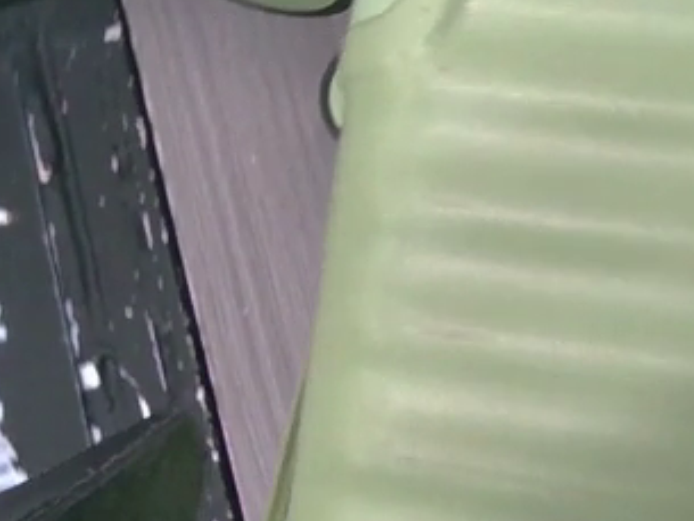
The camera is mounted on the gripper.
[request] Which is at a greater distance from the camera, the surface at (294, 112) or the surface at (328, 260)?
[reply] surface at (294, 112)
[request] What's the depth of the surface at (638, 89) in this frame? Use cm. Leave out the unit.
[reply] 22.8
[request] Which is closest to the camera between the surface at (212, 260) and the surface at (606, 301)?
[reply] surface at (606, 301)
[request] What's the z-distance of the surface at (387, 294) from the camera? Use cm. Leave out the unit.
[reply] 24.4
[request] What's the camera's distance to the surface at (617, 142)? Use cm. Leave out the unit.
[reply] 22.8
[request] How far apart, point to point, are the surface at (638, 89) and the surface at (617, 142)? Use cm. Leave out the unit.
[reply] 1.3
